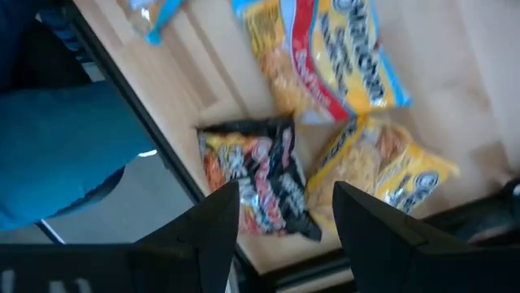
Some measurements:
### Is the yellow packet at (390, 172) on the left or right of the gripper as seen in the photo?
right

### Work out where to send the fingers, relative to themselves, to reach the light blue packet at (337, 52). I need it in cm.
4.4 right, 5.3 up and 12.5 forward

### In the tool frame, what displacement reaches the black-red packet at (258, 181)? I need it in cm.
1.9 left, 6.4 down and 13.0 forward

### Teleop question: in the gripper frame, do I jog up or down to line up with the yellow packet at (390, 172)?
down

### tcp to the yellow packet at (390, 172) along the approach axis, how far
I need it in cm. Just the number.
12.5

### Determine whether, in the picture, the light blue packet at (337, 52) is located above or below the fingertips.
above

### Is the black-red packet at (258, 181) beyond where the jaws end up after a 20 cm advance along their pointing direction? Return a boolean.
false

